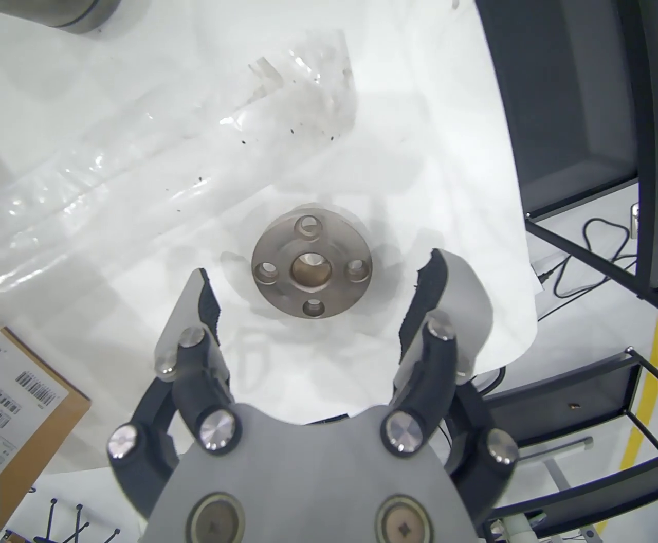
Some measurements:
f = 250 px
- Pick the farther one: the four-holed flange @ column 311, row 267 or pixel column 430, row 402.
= four-holed flange @ column 311, row 267
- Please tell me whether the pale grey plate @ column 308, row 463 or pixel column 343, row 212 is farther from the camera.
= pixel column 343, row 212
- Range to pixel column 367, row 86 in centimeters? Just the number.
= 9.8
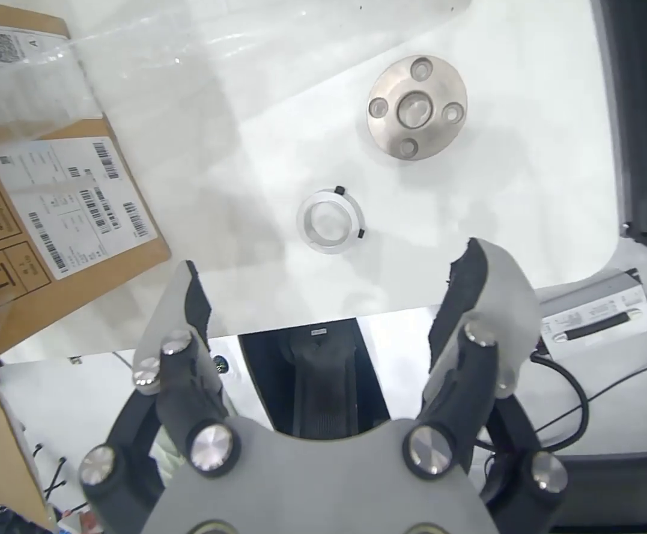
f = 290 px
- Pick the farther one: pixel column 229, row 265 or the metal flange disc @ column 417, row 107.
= pixel column 229, row 265
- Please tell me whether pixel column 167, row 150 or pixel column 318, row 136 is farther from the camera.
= pixel column 167, row 150
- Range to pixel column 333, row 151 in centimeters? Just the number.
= 20.4
